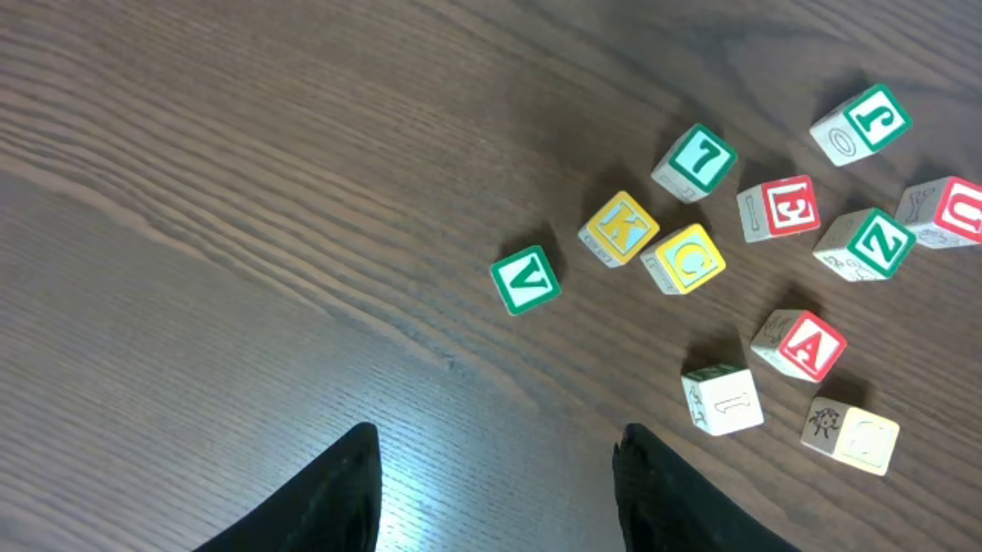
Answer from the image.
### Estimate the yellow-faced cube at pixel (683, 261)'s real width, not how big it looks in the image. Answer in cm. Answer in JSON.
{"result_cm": 4}

